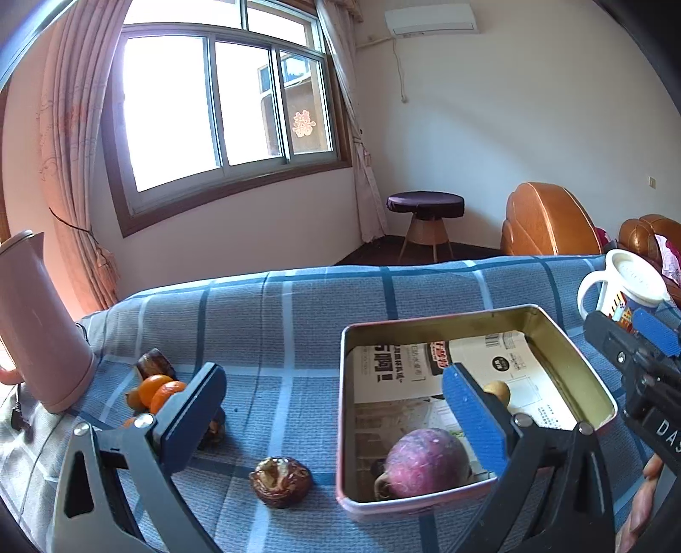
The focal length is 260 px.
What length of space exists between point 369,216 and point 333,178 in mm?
528

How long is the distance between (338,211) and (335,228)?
0.466 feet

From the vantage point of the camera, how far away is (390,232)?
96.86 inches

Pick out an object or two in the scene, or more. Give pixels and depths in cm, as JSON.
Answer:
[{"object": "shrivelled fruit", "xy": [280, 475], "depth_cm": 13.1}, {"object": "tin", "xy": [426, 328], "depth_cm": 22.0}]

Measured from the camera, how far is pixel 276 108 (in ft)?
4.543

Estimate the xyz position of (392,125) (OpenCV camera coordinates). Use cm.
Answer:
(53.9, -150.3, 198.1)

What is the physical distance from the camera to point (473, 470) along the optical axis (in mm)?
122

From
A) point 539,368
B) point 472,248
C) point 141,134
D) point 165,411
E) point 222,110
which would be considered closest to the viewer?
point 165,411

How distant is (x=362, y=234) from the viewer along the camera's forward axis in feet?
7.739

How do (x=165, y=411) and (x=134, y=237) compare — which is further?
(x=134, y=237)

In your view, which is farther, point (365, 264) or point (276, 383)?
point (365, 264)

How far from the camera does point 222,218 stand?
1.188 meters

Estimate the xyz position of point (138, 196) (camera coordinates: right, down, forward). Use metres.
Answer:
(-0.826, -0.401, 0.826)

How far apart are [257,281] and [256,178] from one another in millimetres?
1230

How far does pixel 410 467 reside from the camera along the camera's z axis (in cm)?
10.7

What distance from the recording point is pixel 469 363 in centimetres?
21.3

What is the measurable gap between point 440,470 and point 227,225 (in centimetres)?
133.2

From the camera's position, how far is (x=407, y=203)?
1.731 meters
